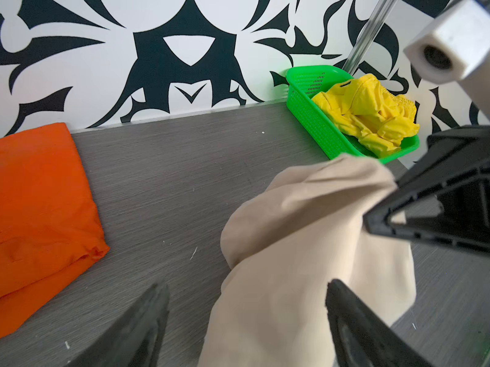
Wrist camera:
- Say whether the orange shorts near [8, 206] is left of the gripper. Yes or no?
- yes
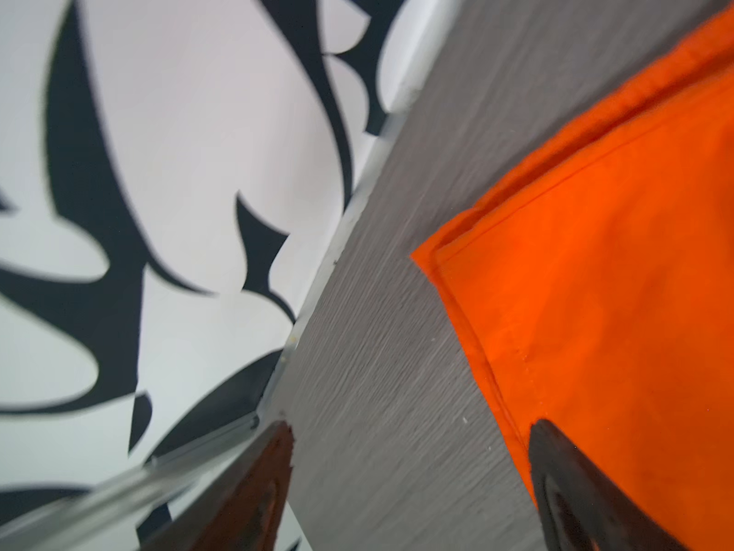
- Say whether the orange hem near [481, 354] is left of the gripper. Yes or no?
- no
